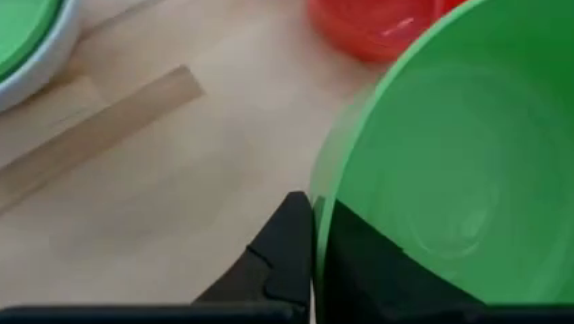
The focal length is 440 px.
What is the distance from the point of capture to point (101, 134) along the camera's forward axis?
25.8cm

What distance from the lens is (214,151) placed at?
0.273 metres

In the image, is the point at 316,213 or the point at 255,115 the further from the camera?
the point at 255,115

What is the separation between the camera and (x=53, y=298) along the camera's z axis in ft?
0.805

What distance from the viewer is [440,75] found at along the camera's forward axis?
0.437 ft

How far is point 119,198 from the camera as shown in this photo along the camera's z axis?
0.261 meters

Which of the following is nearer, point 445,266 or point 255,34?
point 445,266

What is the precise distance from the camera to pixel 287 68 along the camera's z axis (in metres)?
0.283

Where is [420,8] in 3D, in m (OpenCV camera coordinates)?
(0.091, -0.104, 0.297)

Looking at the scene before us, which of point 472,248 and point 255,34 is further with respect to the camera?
point 255,34

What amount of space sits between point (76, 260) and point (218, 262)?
0.081 metres

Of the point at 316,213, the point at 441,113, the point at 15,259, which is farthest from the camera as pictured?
the point at 15,259

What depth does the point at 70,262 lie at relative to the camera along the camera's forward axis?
0.818 feet

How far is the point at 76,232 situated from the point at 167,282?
60 millimetres

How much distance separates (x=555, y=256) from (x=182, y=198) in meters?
0.193

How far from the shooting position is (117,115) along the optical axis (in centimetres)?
26.2

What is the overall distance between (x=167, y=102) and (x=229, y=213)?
3.05 inches

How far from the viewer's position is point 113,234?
0.843ft

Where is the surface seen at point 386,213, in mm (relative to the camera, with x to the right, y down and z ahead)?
(31, 16, 140)

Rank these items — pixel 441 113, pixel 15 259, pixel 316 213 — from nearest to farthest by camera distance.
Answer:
pixel 316 213, pixel 441 113, pixel 15 259

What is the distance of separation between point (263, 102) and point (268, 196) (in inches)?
2.33

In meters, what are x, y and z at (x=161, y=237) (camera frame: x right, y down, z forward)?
(-0.075, 0.045, 0.262)

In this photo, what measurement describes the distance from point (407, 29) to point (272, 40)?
0.299 ft
